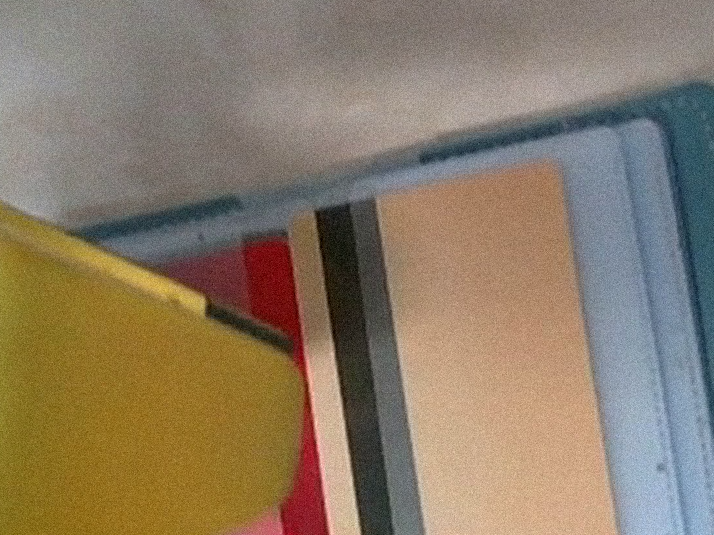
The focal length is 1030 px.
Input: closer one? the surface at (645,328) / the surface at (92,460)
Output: surface at (92,460)
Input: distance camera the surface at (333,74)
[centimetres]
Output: 20.6
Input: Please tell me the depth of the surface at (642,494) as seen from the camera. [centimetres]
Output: 16.8
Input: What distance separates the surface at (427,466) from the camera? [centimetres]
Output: 18.3
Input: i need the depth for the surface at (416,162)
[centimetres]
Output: 19.5
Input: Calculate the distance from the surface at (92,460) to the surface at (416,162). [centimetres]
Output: 11.5
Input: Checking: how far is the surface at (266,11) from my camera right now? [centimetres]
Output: 21.5
